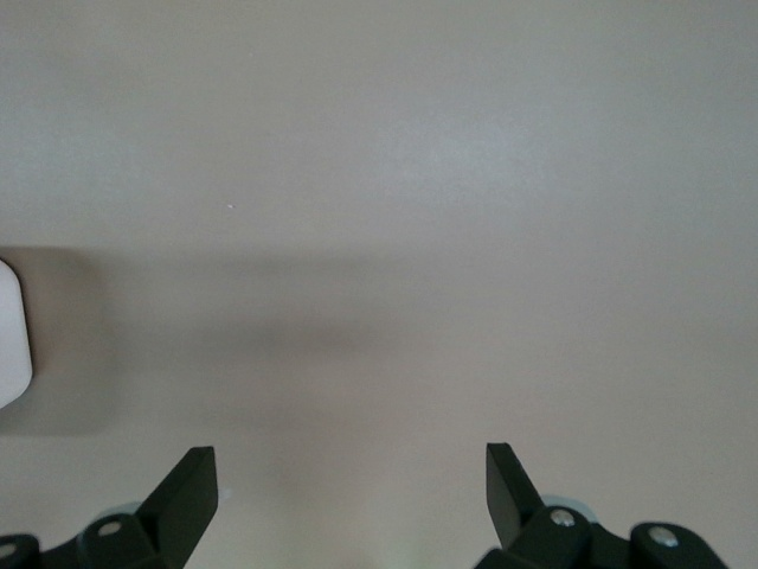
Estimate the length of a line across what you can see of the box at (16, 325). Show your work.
Physical size ≈ 15.7 cm
Endpoints: (16, 274), (16, 400)
Apparent size = 400 − 274 = 126 px
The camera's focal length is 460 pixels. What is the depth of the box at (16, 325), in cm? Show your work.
Depth = focal length × physical size ÷ apparent size = 460 × 15.7 ÷ 126 = 57.3 cm
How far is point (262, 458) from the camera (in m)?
0.621
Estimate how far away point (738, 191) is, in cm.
53.6
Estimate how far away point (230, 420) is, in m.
0.611
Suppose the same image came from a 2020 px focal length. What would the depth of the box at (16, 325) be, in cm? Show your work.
Depth = focal length × physical size ÷ apparent size = 2020 × 15.7 ÷ 126 = 251.7 cm
